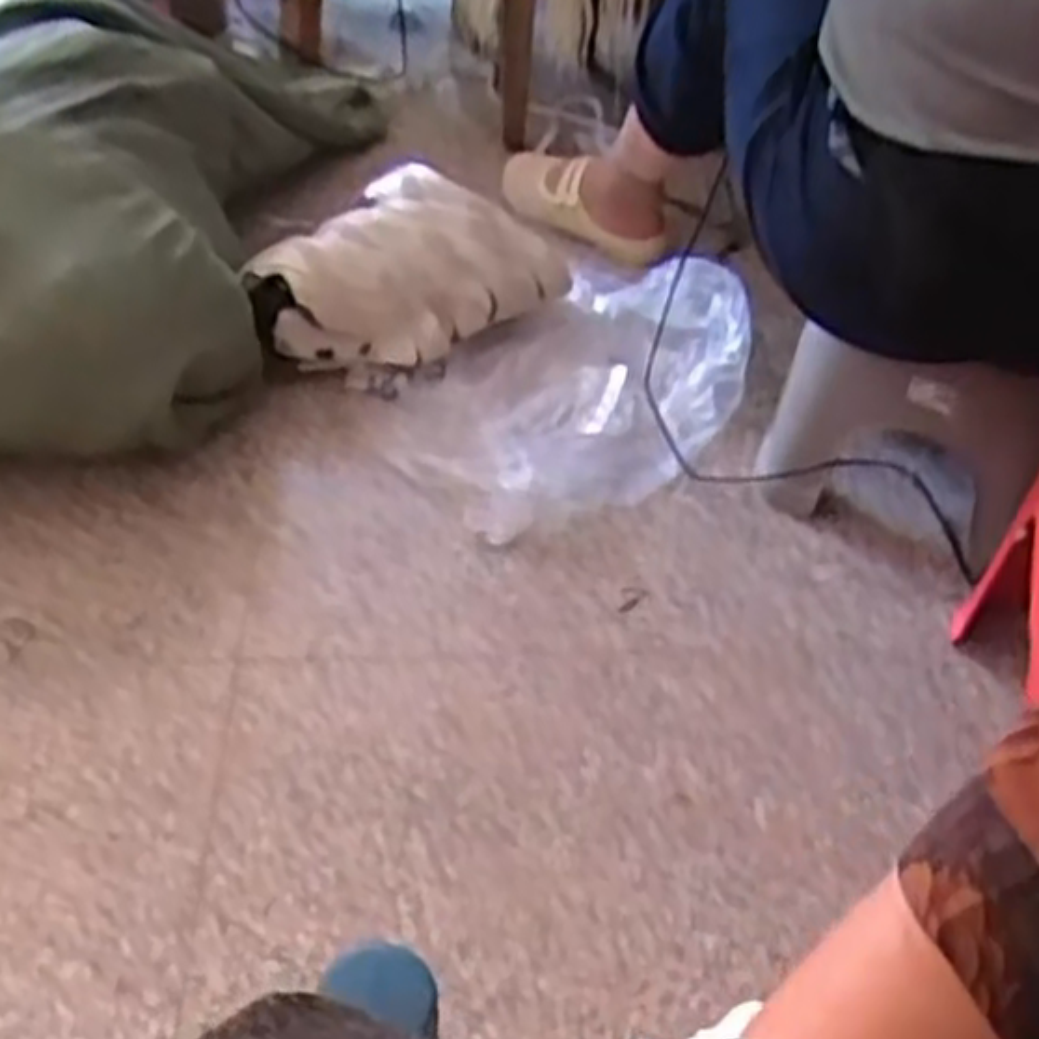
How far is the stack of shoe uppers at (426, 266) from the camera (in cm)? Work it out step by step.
Endpoints: (275, 350), (520, 222)
Actual size: about 28.9 cm
Size in pixels = sqrt((520 - 275)^2 + (350 - 222)^2) = 276 px
Focal length: about 1310 px
Distance from the camera = focal length * actual size / size in pixels = 1310 * 28.9 / 276 = 137.2 cm
